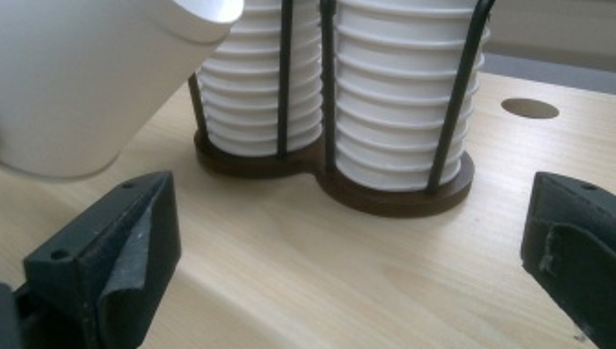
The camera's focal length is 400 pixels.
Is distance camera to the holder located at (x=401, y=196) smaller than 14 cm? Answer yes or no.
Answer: No.
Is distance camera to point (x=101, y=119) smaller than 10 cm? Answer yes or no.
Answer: No.
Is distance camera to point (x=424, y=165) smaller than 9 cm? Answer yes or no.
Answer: No.
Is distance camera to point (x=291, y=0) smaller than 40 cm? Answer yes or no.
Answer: Yes.
